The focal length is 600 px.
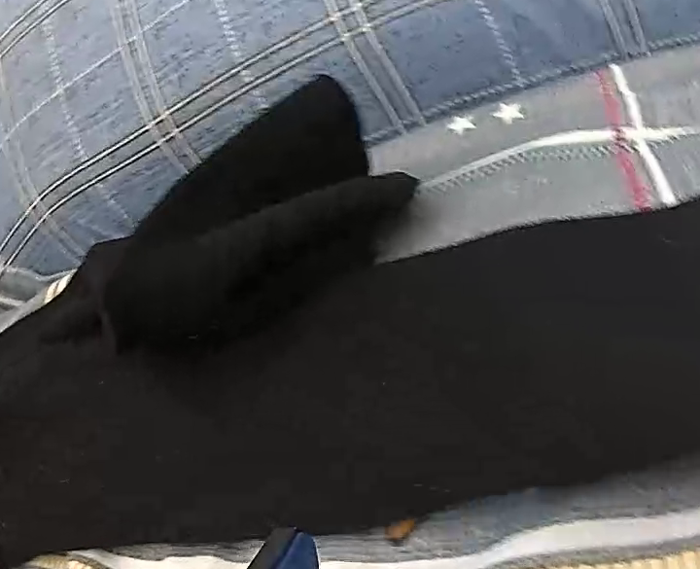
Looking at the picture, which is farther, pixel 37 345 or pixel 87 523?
pixel 37 345

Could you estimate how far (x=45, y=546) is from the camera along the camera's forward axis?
0.206 meters

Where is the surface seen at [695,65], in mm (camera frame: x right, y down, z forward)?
(189, -136, 292)

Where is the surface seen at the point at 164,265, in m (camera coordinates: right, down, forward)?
(-0.070, -0.009, 0.218)

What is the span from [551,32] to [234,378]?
11.08 inches

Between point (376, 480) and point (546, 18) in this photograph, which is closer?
point (376, 480)

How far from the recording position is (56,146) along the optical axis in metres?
0.456

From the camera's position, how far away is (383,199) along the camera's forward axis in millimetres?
253

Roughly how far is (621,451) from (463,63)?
0.989ft

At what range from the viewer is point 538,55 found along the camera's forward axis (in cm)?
35.1

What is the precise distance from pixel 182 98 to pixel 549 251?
32.5cm

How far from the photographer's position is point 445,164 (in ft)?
1.062

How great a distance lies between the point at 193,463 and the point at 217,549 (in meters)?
0.034

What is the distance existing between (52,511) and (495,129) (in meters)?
0.297

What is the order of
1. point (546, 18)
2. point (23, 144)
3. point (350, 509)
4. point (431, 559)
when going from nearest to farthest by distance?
point (431, 559)
point (350, 509)
point (546, 18)
point (23, 144)

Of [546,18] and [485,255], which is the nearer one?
[485,255]

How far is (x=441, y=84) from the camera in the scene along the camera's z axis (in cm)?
37.5

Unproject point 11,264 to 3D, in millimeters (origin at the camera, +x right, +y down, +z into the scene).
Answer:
(-331, -32, 514)

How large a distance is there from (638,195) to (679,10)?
19.2 centimetres

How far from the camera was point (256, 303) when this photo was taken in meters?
0.229

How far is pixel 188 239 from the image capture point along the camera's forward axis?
229 millimetres

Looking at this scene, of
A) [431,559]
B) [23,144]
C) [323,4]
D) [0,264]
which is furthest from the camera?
[0,264]

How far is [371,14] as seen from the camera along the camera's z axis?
36.5 centimetres
